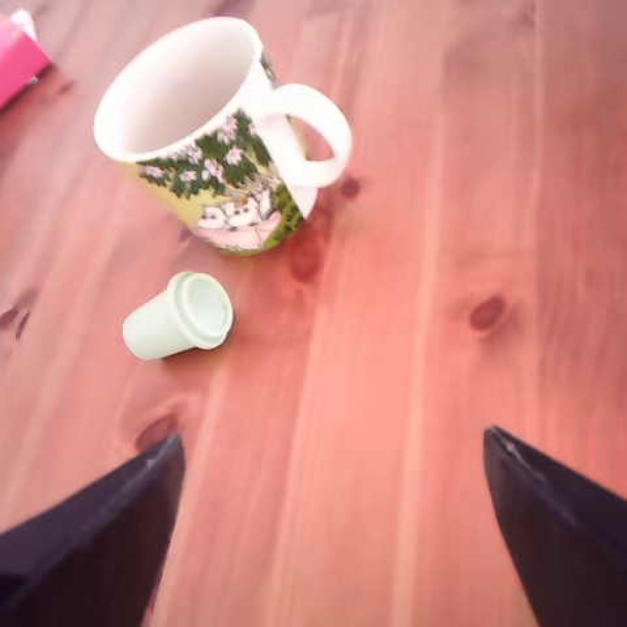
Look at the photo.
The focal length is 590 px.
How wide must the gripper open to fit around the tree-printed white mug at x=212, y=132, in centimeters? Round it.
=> ~7 centimeters
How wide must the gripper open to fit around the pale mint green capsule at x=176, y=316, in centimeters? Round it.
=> ~3 centimeters
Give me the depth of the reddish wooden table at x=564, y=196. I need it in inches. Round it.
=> ~10 inches
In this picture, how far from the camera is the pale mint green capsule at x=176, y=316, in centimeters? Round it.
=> ~26 centimeters
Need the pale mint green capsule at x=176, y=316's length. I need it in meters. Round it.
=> ~0.05 meters
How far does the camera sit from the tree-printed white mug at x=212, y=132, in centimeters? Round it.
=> ~23 centimeters
